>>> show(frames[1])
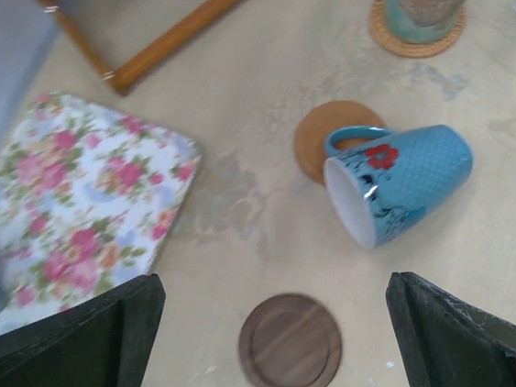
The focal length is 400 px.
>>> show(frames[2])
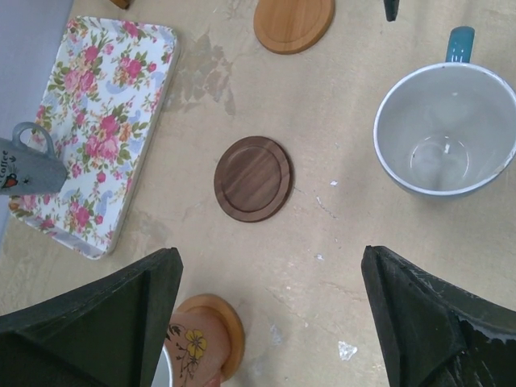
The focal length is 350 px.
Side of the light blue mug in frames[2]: left.
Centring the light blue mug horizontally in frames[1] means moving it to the left.
